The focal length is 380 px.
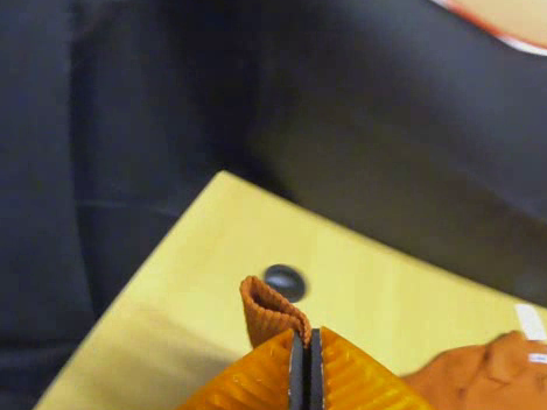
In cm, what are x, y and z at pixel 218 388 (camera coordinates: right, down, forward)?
(-1.7, 6.1, 9.7)

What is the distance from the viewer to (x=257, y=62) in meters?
0.343

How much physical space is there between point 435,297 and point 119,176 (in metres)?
0.451

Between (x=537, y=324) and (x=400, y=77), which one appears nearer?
(x=400, y=77)

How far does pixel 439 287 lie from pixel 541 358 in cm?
20.2

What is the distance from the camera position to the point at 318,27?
29.9 centimetres

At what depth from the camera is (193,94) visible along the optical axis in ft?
1.272

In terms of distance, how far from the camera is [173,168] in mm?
467

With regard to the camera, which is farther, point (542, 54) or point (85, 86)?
point (85, 86)

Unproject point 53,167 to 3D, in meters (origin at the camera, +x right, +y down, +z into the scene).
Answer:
(-0.283, -0.048, 0.415)

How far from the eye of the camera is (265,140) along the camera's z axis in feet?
1.331

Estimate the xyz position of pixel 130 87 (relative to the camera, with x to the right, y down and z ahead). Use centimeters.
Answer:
(-16.8, -14.8, 38.6)

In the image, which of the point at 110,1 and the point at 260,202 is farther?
the point at 260,202

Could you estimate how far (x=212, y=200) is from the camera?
439mm

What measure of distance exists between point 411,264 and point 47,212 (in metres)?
0.497

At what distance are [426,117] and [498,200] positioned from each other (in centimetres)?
14.7

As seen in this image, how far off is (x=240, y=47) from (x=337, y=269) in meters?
0.294

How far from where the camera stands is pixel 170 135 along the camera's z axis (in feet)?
1.414

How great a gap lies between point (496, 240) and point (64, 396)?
0.490 m

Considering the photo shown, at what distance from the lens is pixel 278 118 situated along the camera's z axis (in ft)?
1.254

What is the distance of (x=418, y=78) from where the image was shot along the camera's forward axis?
12.07 inches
